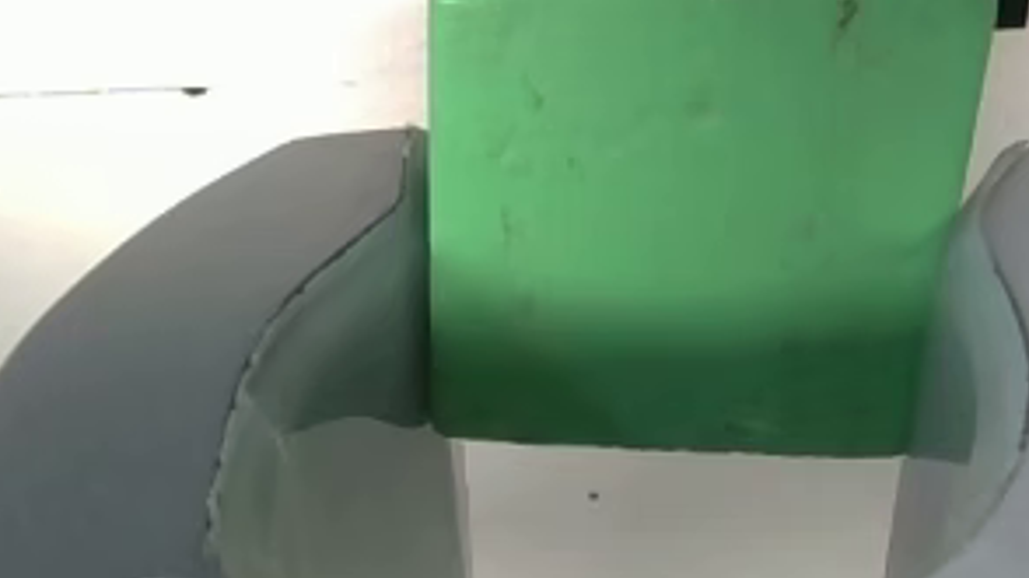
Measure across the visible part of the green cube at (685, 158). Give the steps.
Real size ≈ 3.9 cm
Edge pixels: (427, 147), (966, 170)
Size in the image = √((966 - 427)² + (170 - 147)²) = 539 px
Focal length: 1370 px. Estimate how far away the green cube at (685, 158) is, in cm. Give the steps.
Distance from the camera = focal length × real size / size in the image = 1370 × 3.9 / 539 = 9.9 cm
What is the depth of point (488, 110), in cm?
9.9
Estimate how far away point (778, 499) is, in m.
0.30
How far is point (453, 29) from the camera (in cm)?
9.7
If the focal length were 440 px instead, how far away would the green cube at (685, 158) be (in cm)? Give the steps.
Distance from the camera = focal length × real size / size in the image = 440 × 3.9 / 539 = 3.2 cm
